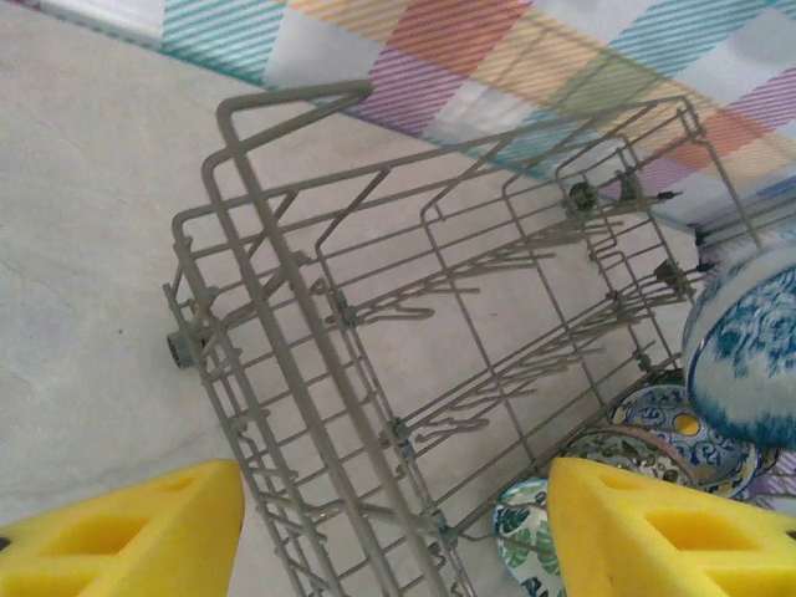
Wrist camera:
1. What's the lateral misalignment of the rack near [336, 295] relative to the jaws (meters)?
0.043 to the left
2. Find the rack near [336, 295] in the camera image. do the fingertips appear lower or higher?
lower
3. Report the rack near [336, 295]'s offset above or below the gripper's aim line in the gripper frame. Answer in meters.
0.095 down
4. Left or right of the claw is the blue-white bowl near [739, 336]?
right
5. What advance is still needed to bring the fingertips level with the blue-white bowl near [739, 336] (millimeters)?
122
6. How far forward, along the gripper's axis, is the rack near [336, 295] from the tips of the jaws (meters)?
0.285
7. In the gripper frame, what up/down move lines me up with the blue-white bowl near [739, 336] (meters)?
0.039 down
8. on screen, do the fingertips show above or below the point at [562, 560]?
above
